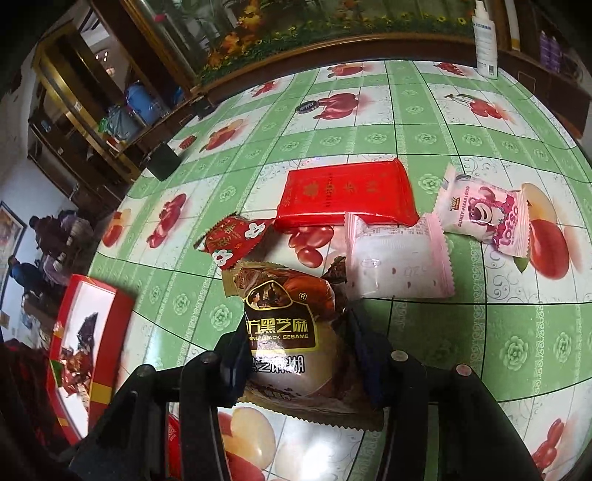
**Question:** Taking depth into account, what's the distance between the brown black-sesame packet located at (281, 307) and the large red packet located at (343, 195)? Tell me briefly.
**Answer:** Looks like 9.7 centimetres.

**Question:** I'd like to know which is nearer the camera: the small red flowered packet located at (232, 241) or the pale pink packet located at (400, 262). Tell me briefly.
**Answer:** The pale pink packet is closer to the camera.

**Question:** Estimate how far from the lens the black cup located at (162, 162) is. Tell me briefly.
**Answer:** Somewhere near 32.6 centimetres.

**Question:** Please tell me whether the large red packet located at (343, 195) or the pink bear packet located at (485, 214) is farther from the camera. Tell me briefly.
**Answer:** The farther one is the large red packet.

